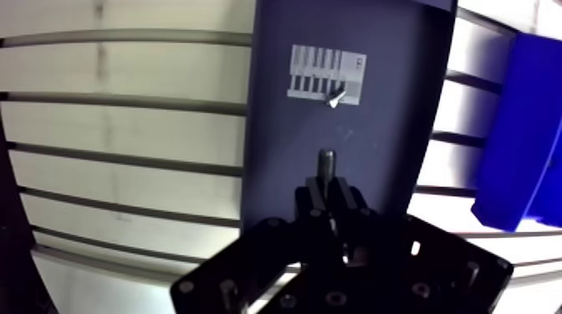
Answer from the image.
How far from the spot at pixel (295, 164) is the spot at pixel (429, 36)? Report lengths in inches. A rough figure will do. 5 in.
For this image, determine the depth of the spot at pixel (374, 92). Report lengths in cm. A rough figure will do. 21 cm.
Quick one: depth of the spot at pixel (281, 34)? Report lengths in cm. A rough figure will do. 20 cm.
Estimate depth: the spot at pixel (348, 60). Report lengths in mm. 203 mm.
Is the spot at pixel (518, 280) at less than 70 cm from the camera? Yes.
